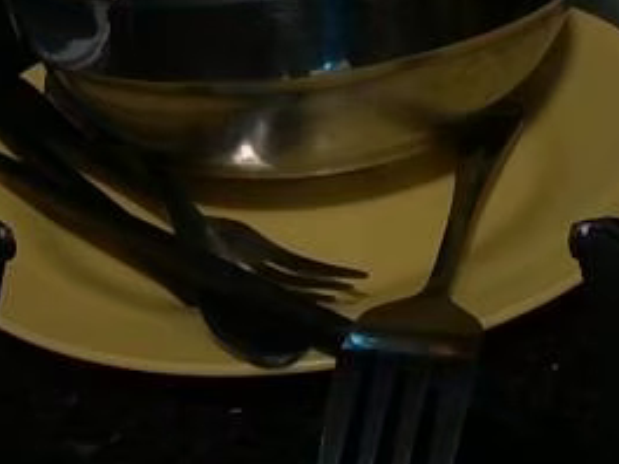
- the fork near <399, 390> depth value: 18 cm
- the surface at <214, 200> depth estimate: 27 cm
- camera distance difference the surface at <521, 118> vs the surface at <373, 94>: 5 cm
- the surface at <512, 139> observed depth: 27 cm
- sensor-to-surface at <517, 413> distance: 20 cm
